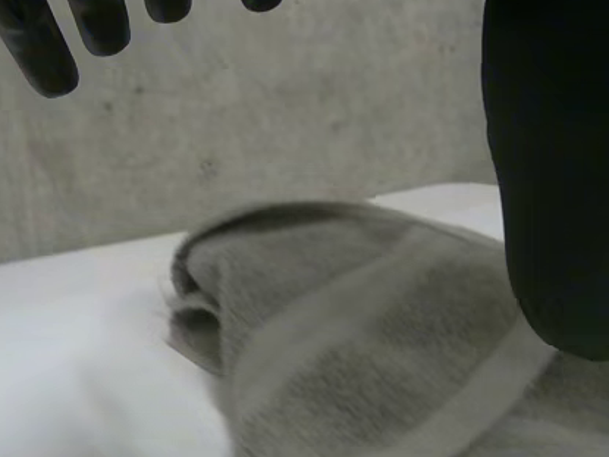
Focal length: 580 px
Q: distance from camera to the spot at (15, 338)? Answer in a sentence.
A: The camera is 37.2cm from the spot at (15, 338).
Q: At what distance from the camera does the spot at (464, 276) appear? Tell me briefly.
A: Approximately 29.6cm.
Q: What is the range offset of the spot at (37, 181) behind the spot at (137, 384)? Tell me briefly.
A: Just about 29.2cm.
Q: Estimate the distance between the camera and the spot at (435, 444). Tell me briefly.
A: 21.3cm.
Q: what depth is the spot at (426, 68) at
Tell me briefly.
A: Looks like 88.3cm.
